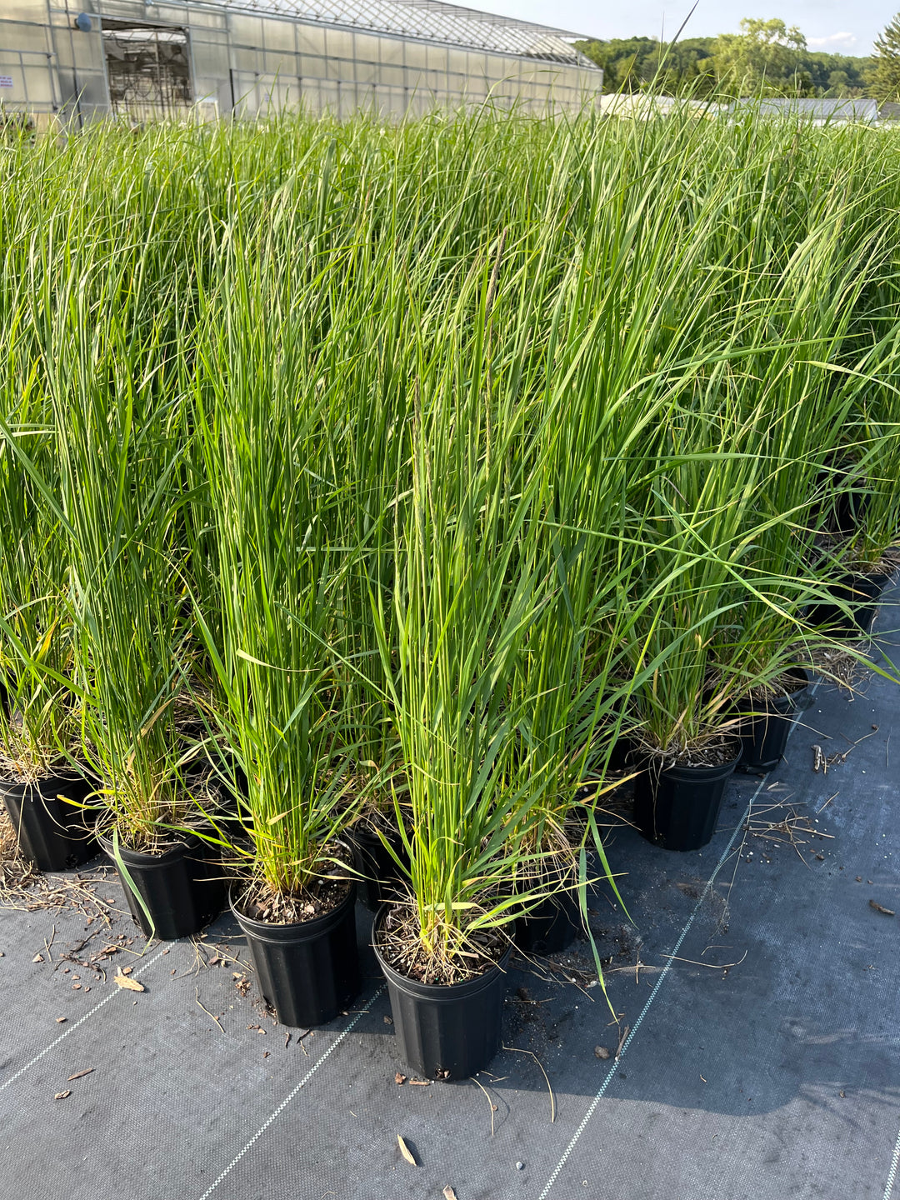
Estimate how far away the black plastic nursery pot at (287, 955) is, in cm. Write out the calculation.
Edge pixels: (230, 891), (350, 1005)
Physical size: about 27.0 cm
Size in pixels = sqrt((350 - 230)^2 + (1005 - 891)^2) = 166 px
Focal length: about 800 px
Distance = focal length * physical size / size in pixels = 800 * 27.0 / 166 = 130.1 cm
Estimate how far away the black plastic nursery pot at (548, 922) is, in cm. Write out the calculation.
Edge pixels: (517, 945), (578, 903)
Physical size: about 13.4 cm
Size in pixels = sqrt((578 - 517)^2 + (945 - 903)^2) = 74 px
Distance = focal length * physical size / size in pixels = 800 * 13.4 / 74 = 144.9 cm
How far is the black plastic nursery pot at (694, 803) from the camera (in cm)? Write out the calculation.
Edge pixels: (643, 836), (740, 742)
Physical size: about 28.5 cm
Size in pixels = sqrt((740 - 643)^2 + (836 - 742)^2) = 135 px
Distance = focal length * physical size / size in pixels = 800 * 28.5 / 135 = 168.9 cm
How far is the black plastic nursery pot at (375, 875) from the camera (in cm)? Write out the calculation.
Edge pixels: (364, 829), (375, 912)
Physical size: about 16.1 cm
Size in pixels = sqrt((375 - 364)^2 + (912 - 829)^2) = 84 px
Distance = focal length * physical size / size in pixels = 800 * 16.1 / 84 = 153.3 cm
